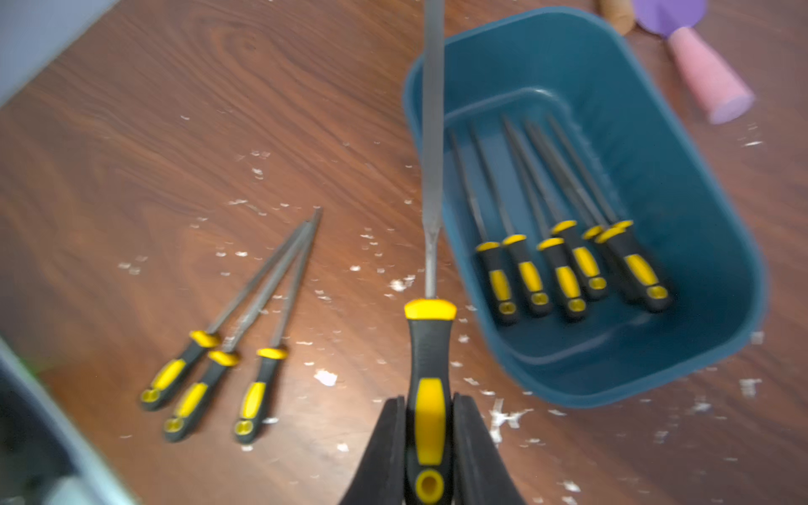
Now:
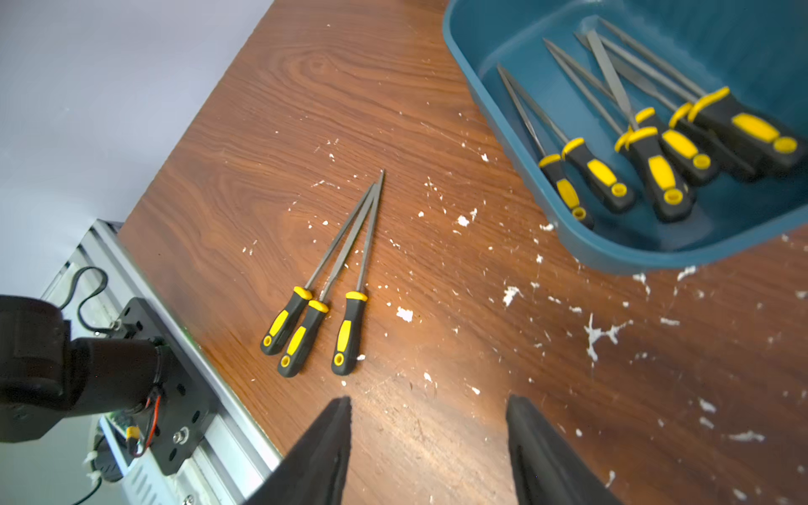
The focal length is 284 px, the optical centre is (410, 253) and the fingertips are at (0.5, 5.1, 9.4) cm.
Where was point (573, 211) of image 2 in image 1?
[503, 305]
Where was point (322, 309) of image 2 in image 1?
[229, 363]
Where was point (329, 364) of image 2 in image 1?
[230, 426]
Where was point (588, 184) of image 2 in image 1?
[516, 278]
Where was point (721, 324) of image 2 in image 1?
[593, 419]
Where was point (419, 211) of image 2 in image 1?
[353, 265]
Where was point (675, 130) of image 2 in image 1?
[585, 246]
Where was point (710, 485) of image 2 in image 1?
out of view
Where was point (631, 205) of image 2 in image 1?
[547, 312]
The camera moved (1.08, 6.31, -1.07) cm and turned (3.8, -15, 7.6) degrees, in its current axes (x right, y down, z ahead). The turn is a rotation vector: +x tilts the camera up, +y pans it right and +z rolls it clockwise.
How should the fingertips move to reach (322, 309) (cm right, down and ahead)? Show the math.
Same point in image 1: (229, 363)
Lens distortion: small
Without the rotation = (229, 363) rotated by (-3.8, 15, -7.6) degrees = (332, 388)
Parallax in y = 388 − 309 = 79 px
Pixels from centre = 388 − 253 = 135 px
Depth = (focal length × move down − pixels from centre × move ahead) / parallax = (284 × 6.31 − 135 × (-1.07)) / 79 = (1792.04 − (-144.45)) / 79 = 1936.49 / 79 = 24.5 cm
Right of the camera ≈ -7.6 cm
Down from the camera ≈ 4.6 cm
From the fingertips = (right, down, depth) − fingertips = (-7.6, 4.6, 24.5) − (0.5, 5.1, 9.4) = (-8.1, -0.5, 15.1) cm
Would closing now pinch that exact spot? no
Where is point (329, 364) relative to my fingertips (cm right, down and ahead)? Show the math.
Same point in image 1: (230, 426)
Lens distortion: small
Without the rotation = (230, 426) rotated by (-3.8, 15, -7.6) degrees = (339, 448)
Parallax in y = 448 − 364 = 84 px
Pixels from centre = 448 − 253 = 195 px
Depth = (focal length × move down − pixels from centre × move ahead) / parallax = (284 × 6.31 − 195 × (-1.07)) / 84 = (1792.04 − (-208.65)) / 84 = 2000.69 / 84 = 23.8 cm
Right of the camera ≈ -6.8 cm
Down from the camera ≈ 8.7 cm
From the fingertips = (right, down, depth) − fingertips = (-6.8, 8.7, 23.8) − (0.5, 5.1, 9.4) = (-7.3, 3.6, 14.4) cm
Would closing now pinch that exact spot? no
